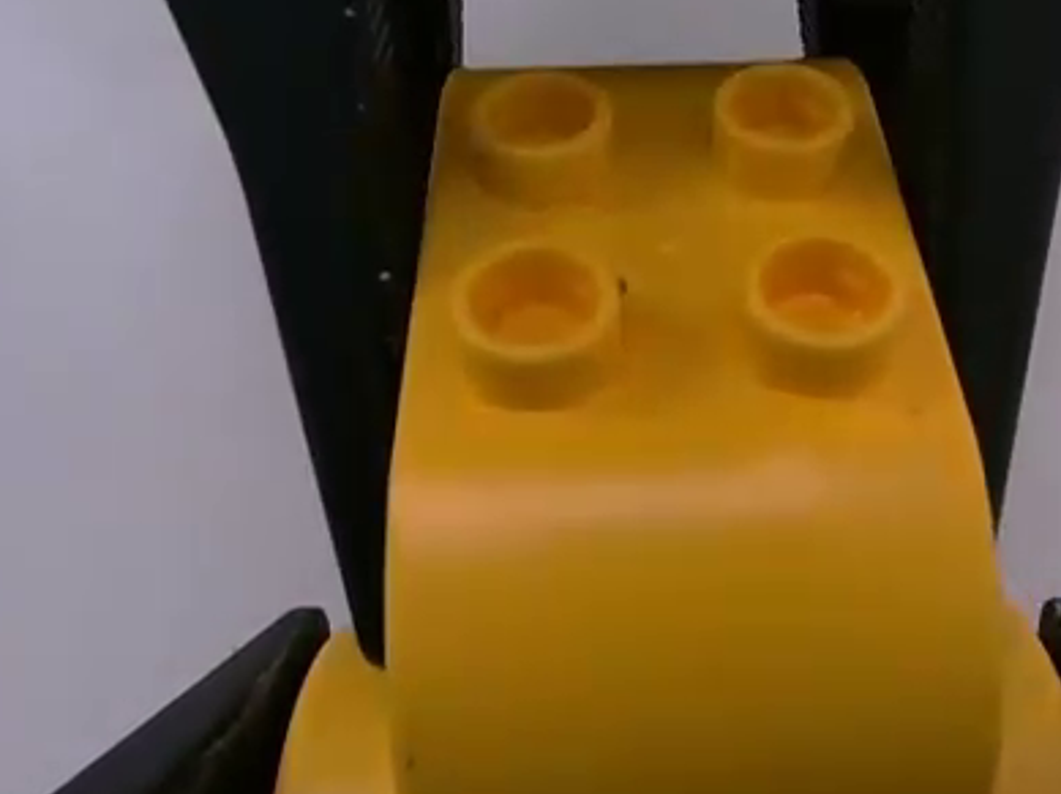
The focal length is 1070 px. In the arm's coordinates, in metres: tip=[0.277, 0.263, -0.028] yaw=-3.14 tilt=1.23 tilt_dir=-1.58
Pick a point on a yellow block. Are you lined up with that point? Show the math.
Yellow block: at (694, 590)
Going straight down, the gripper lands at: (690, 666)
Gap right in the image ≈ 0.000 m
Gap up in the image ≈ -0.013 m (measured in the arm's xy plane; from this camera angle, the point appears above the landing spot)
Image right, in the arm's axes = (cos(yaw), sin(yaw)) = (cos(-3.14), sin(-3.14)) = (-1.000, -0.002)
Image up, in the arm's axes = (-sin(yaw), cos(yaw)) = (0.002, -1.000)
Move = gap right × image right + gap up × image up = 0.000 × (-1.000, -0.002) + (-0.013) × (0.002, -1.000) = (0.000, 0.013) m
New position = tip + move = (0.277, 0.263) + (0.000, 0.013) = (0.277, 0.276) m
Length of the move = √(0.000² + 0.013²) = 0.013 m
Lined up (within 0.02 m)? 0.013 < 0.02, so yes
